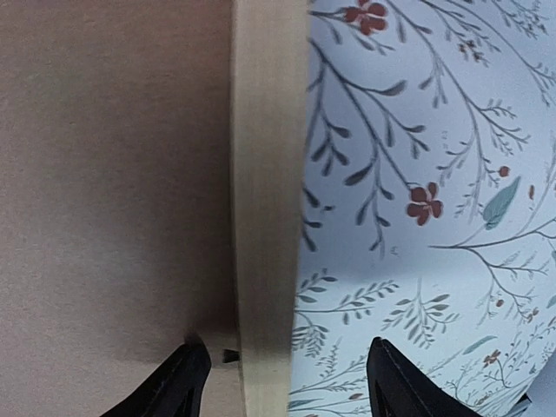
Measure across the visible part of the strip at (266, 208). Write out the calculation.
Real size ≈ 1.9 cm
Edge pixels: (231, 207), (301, 209)
Size in pixels = √((301 - 231)² + (209 - 207)²) = 70 px
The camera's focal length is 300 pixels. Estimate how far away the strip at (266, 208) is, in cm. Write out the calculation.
Distance = focal length × real size / size in pixels = 300 × 1.9 / 70 = 8.1 cm
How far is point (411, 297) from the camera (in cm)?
12.5
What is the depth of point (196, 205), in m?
0.081
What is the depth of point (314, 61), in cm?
8.8
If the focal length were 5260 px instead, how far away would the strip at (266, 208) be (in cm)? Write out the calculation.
Distance = focal length × real size / size in pixels = 5260 × 1.9 / 70 = 142.8 cm
